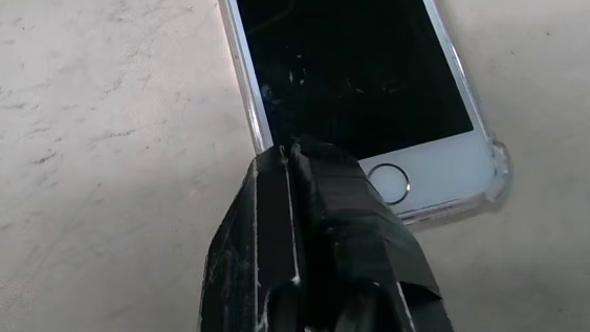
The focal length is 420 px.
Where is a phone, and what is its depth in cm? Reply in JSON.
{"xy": [346, 59], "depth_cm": 10.7}
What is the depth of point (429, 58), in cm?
10.6
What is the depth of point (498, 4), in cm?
10.9
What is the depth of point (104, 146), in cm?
11.2
